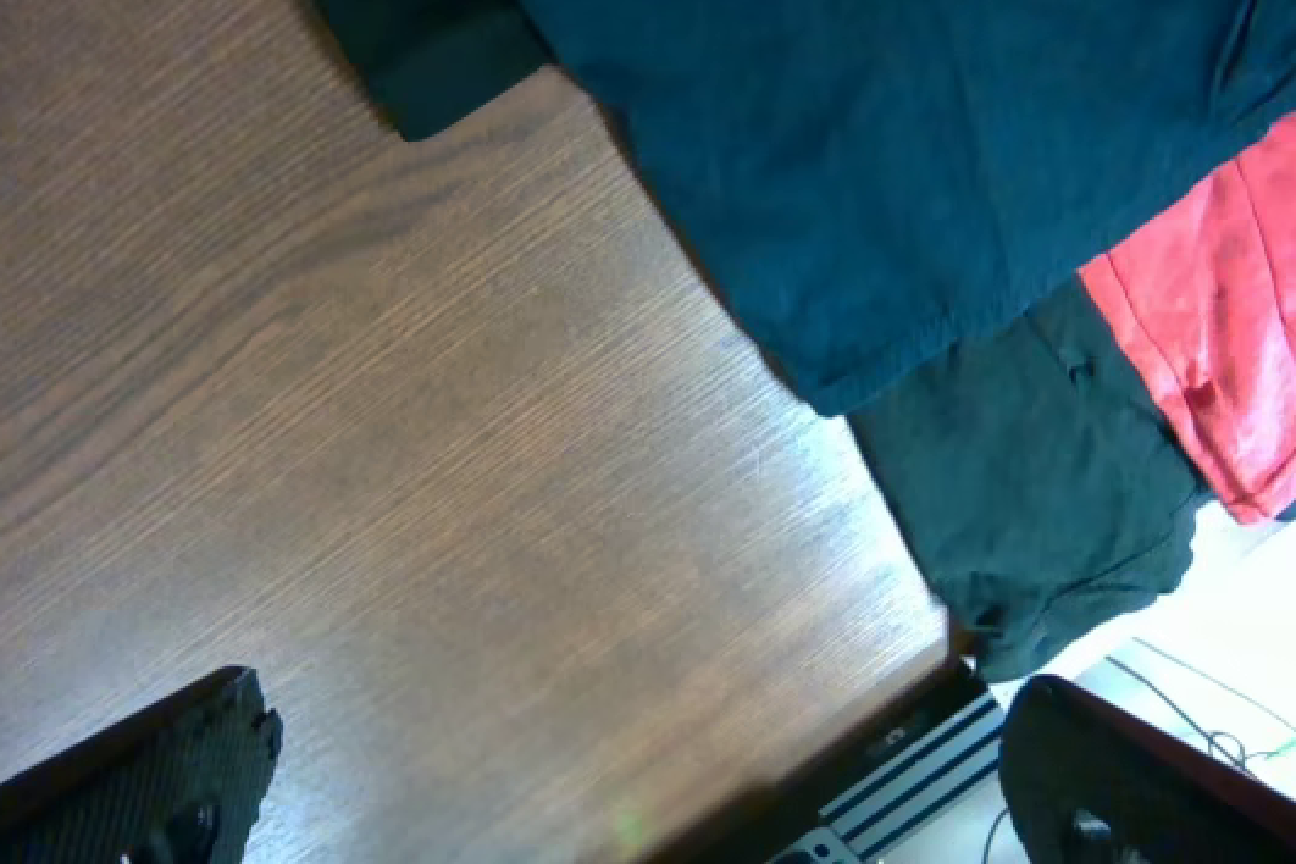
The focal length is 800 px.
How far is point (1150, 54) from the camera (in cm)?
25.9
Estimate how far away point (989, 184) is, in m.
0.268
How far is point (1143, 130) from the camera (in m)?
0.269
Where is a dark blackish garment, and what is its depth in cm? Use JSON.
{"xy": [438, 42], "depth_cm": 22.2}
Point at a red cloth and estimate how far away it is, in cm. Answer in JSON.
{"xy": [1258, 291], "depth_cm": 31.5}
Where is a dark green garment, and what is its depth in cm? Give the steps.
Pixel: (1045, 494)
Edge pixels: (913, 556), (1159, 411)
Size in the image = √((1159 − 913)² + (556 − 411)²) = 286 px
Physical size ≈ 12.0 cm
Distance from the camera = focal length × physical size ÷ size in the image = 800 × 12.0 ÷ 286 = 33.6 cm
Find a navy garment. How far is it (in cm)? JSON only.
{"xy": [904, 142], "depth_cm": 25.9}
